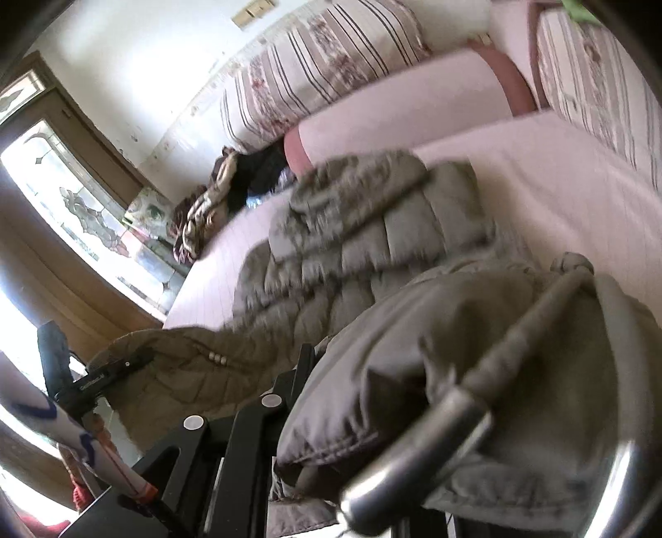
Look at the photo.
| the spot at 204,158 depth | 105.9 centimetres |
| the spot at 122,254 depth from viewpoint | 100.4 centimetres |
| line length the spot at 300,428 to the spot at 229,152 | 114.1 centimetres |
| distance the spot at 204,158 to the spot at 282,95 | 66.6 centimetres |
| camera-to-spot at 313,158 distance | 70.7 centimetres |
